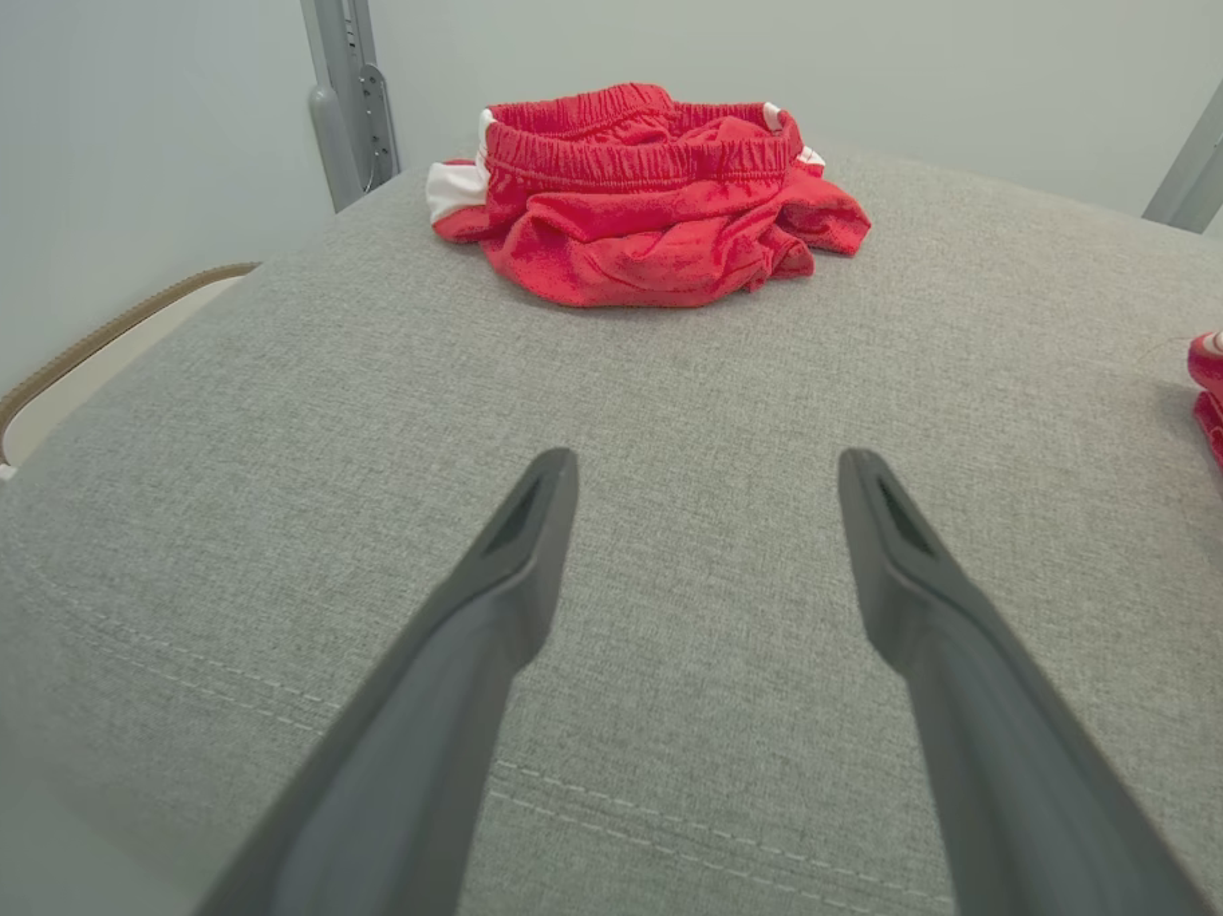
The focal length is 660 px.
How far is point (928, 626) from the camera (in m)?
0.075
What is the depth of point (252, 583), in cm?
19.6
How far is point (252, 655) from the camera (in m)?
0.188
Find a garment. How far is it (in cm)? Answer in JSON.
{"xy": [636, 198], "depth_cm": 27.3}
